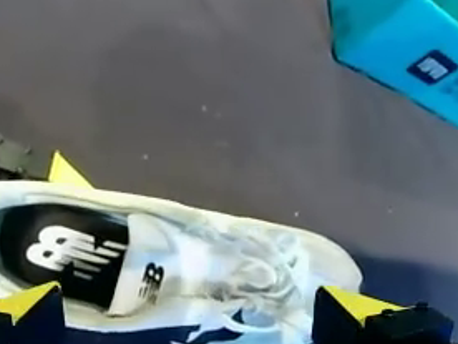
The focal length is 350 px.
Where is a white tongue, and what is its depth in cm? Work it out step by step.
Location: (151, 260)
Edge pixels: (142, 306), (160, 221)
Apparent size = sqrt((160 - 142)^2 + (306 - 221)^2) = 87 px
Actual size ≈ 4.2 cm
Depth = focal length * actual size / apparent size = 350 * 4.2 / 87 = 16.9 cm
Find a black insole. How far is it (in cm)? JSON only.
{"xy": [70, 245], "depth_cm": 20.4}
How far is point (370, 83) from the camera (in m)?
0.387
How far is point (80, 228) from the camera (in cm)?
20.7
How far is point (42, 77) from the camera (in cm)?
26.8
